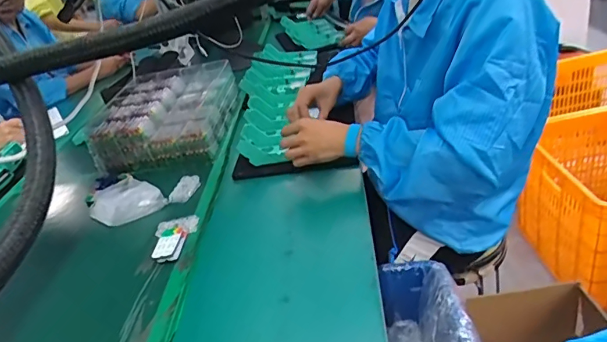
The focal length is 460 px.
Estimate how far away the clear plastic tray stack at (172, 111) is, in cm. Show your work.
Edges: (87, 134), (238, 106)
Physical size ≈ 35.7 cm
Size in pixels = sqrt((238 - 87)^2 + (134 - 106)^2) = 154 px
Depth = focal length * physical size / size in pixels = 460 * 35.7 / 154 = 106.6 cm
